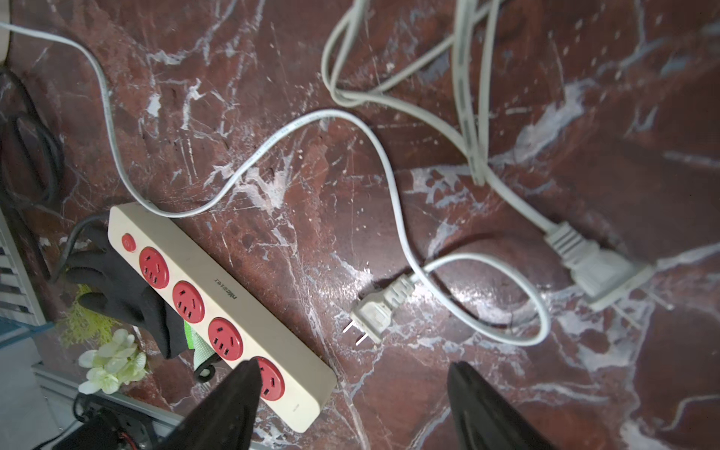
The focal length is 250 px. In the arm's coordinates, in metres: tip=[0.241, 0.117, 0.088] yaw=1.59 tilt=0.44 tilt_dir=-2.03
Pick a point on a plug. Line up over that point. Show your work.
Plug: at (371, 314)
Going straight down, the gripper lands at: (398, 281)
Offset right in the image ≈ -0.015 m
Offset up in the image ≈ -0.023 m
Image right, in the arm's axes = (cos(yaw), sin(yaw)) = (cos(1.59), sin(1.59)) = (-0.019, 1.000)
Image up, in the arm's axes = (-sin(yaw), cos(yaw)) = (-1.000, -0.019)
Move = offset right × image right + offset up × image up = -0.015 × (-0.019, 1.000) + (-0.023) × (-1.000, -0.019) = (0.023, -0.015) m
New position = tip + move = (0.241, 0.117) + (0.023, -0.015) = (0.264, 0.102) m
Distance to move = √(0.023² + (-0.015)²) = 0.027 m
Lined up to begin with (within 0.02 m)? 0.027 ≥ 0.02, so no
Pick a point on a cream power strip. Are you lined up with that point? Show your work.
Cream power strip: at (221, 310)
Going straight down, the gripper lands at: (398, 281)
Offset right in the image ≈ -0.137 m
Offset up in the image ≈ -0.041 m
Image right, in the arm's axes = (cos(yaw), sin(yaw)) = (cos(1.59), sin(1.59)) = (-0.019, 1.000)
Image up, in the arm's axes = (-sin(yaw), cos(yaw)) = (-1.000, -0.019)
Move = offset right × image right + offset up × image up = -0.137 × (-0.019, 1.000) + (-0.041) × (-1.000, -0.019) = (0.044, -0.136) m
New position = tip + move = (0.241, 0.117) + (0.044, -0.136) = (0.285, -0.019) m
Distance to move = √(0.044² + (-0.136)²) = 0.143 m
Lined up (within 0.02 m)? 0.143 ≥ 0.02, so no
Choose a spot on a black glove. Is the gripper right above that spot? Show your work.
Black glove: at (128, 300)
Going straight down, the gripper lands at: (398, 281)
Offset right in the image ≈ -0.306 m
Offset up in the image ≈ -0.081 m
Image right, in the arm's axes = (cos(yaw), sin(yaw)) = (cos(1.59), sin(1.59)) = (-0.019, 1.000)
Image up, in the arm's axes = (-sin(yaw), cos(yaw)) = (-1.000, -0.019)
Move = offset right × image right + offset up × image up = -0.306 × (-0.019, 1.000) + (-0.081) × (-1.000, -0.019) = (0.087, -0.304) m
New position = tip + move = (0.241, 0.117) + (0.087, -0.304) = (0.328, -0.187) m
Distance to move = √(0.087² + (-0.304)²) = 0.316 m
Lined up (within 0.02 m)? 0.316 ≥ 0.02, so no
